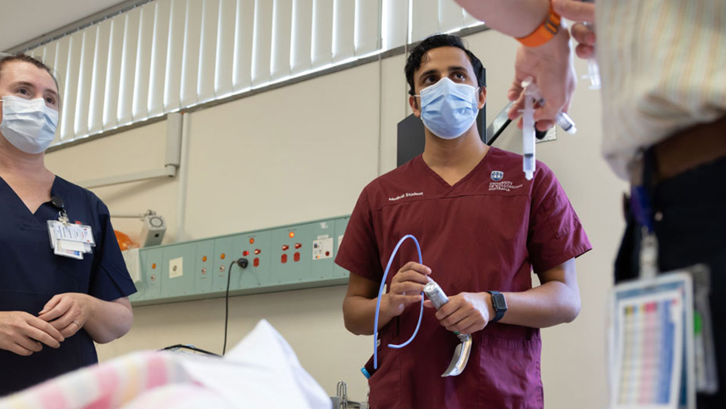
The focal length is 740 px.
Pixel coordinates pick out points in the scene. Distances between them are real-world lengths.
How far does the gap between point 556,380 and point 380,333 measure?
1.14 metres

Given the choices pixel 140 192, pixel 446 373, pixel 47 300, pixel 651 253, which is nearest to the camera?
pixel 651 253

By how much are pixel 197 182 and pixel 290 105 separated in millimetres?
722

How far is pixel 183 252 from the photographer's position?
395 centimetres

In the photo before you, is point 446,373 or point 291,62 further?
point 291,62

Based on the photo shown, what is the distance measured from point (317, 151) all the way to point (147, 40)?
1.59 meters

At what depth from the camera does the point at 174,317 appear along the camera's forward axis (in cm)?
404

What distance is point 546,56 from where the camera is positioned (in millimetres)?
1083

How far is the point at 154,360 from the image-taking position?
63 centimetres

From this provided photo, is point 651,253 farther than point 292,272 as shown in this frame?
No

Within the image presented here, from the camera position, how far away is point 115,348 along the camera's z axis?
428cm

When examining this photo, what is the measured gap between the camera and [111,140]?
15.4 feet

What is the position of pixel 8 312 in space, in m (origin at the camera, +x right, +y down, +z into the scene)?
(-0.89, 0.27, 1.89)

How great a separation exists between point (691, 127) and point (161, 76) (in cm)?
417

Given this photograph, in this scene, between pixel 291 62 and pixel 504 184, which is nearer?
pixel 504 184

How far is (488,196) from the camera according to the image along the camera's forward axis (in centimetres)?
192

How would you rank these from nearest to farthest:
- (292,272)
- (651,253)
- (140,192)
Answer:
(651,253) → (292,272) → (140,192)

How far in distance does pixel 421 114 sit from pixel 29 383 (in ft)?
4.19

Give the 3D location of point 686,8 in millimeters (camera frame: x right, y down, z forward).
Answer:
(316, -192, 718)

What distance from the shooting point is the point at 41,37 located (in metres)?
5.17

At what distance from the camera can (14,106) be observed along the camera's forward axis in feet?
7.29

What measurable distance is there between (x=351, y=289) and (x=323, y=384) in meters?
1.47

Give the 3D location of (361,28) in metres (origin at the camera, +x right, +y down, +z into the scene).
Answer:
(0.00, -0.88, 3.73)
